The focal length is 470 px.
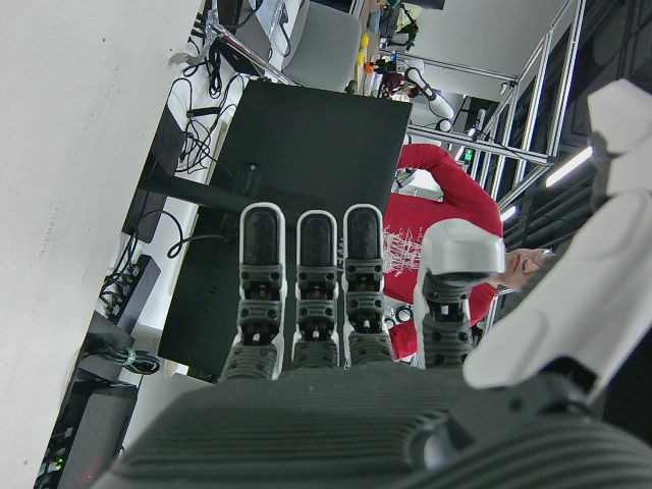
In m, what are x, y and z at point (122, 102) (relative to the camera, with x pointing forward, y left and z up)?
(0.588, 0.255, 0.181)

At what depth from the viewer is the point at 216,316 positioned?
813 mm

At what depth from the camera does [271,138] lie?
33.10 inches

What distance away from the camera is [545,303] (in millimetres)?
89

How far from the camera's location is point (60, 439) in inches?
27.67

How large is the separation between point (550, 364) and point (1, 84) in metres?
0.493

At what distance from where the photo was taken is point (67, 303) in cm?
58.0

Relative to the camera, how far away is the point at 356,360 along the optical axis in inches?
7.62

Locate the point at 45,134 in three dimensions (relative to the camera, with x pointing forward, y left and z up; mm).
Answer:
(478, 286, 115)

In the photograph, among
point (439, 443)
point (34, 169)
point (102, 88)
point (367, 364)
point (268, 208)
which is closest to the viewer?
point (439, 443)

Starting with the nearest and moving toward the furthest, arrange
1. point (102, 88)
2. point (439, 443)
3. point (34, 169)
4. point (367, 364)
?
point (439, 443) → point (367, 364) → point (34, 169) → point (102, 88)

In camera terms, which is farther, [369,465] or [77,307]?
[77,307]

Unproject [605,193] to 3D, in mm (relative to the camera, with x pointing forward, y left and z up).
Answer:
(94, -56, 11)

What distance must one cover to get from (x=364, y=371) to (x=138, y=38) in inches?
24.18

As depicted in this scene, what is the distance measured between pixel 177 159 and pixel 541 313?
85.1cm

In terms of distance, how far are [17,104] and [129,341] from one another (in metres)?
0.510

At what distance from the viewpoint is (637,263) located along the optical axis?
0.082 m

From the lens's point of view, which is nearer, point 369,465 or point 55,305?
point 369,465

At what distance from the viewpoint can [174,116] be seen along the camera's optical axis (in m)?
0.880

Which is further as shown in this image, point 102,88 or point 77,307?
point 77,307

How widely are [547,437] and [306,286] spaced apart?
0.150 metres

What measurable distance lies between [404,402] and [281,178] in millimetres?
747

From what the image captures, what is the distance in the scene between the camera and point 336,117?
0.823 m
